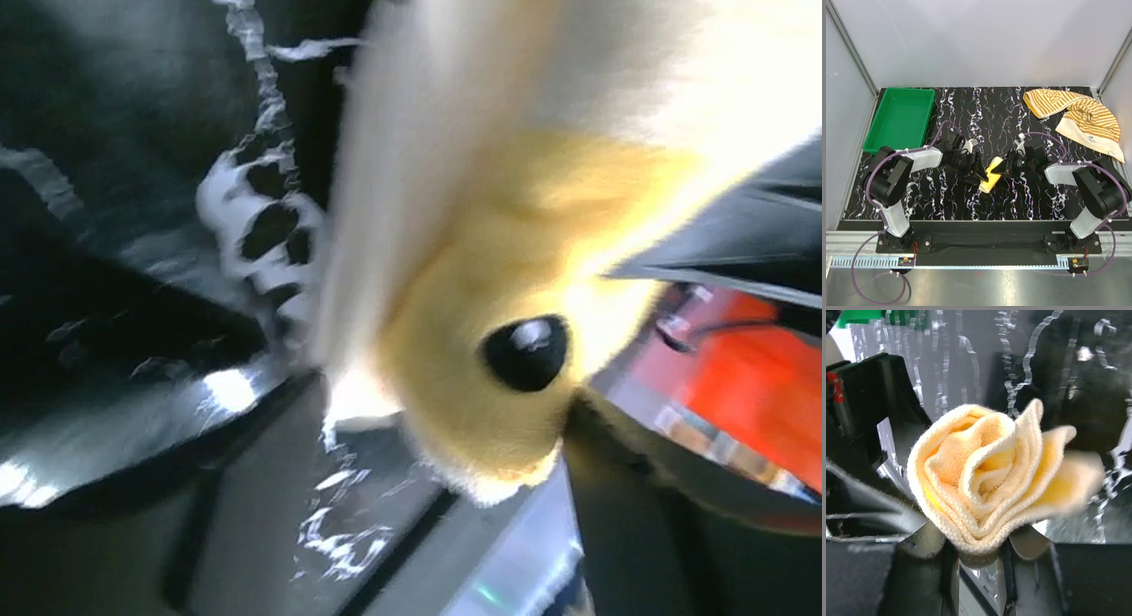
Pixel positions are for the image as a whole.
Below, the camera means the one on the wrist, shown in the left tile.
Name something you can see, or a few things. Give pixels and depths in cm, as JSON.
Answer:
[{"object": "towel", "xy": [568, 153], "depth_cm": 10.3}]

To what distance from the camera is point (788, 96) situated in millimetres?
88

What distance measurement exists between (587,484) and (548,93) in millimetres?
76

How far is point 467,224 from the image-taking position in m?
0.120

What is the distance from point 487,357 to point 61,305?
7.9 centimetres

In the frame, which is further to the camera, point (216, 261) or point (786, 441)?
point (786, 441)

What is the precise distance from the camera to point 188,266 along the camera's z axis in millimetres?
121

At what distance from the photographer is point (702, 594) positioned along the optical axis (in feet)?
0.221

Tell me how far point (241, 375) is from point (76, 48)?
0.262 ft

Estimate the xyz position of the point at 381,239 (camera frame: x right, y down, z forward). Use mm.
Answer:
(-6, -15, 130)

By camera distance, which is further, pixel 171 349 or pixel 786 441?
pixel 786 441

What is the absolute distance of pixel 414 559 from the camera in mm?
308

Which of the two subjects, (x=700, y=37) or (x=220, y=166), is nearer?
(x=700, y=37)

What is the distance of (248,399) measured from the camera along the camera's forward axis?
6.03 inches

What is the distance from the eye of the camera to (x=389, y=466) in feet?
0.773

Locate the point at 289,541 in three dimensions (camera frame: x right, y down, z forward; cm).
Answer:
(-2.5, 4.8, 12.4)

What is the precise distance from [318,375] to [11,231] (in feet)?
0.244

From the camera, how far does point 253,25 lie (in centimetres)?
10.6
